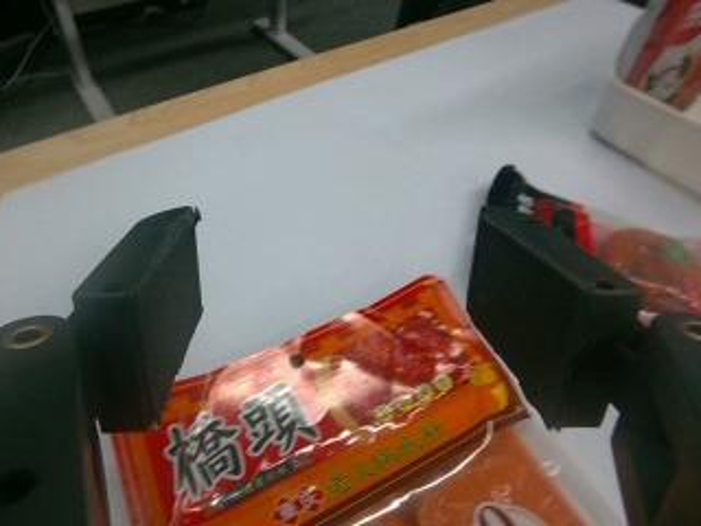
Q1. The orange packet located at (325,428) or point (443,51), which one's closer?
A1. the orange packet located at (325,428)

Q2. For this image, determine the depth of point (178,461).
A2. 19.3 centimeters

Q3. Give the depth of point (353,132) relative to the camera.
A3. 38.4 centimeters

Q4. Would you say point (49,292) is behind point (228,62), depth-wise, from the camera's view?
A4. no

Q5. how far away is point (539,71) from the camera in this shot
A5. 48.2 centimeters

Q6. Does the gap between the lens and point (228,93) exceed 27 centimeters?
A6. yes

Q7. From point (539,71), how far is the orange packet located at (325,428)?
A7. 42.4 centimeters

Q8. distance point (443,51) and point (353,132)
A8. 18.1 centimeters

